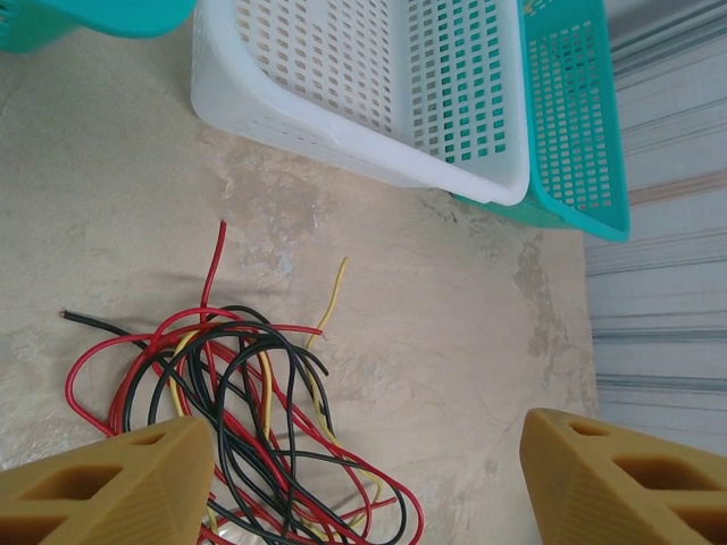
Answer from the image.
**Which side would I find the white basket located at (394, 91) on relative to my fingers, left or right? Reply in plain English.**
The side of the gripper that the white basket located at (394, 91) is on is the right.

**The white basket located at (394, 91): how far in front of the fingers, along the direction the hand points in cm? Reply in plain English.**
To be level with the white basket located at (394, 91), the gripper must still advance 36.4 centimetres.

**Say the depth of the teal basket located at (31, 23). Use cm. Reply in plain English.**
The teal basket located at (31, 23) is at a depth of 17.1 centimetres.

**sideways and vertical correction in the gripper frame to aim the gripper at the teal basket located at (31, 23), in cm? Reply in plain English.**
The in-plane displacement from the gripper axis to the teal basket located at (31, 23) amounts to 12.9 centimetres left and 8.3 centimetres up.

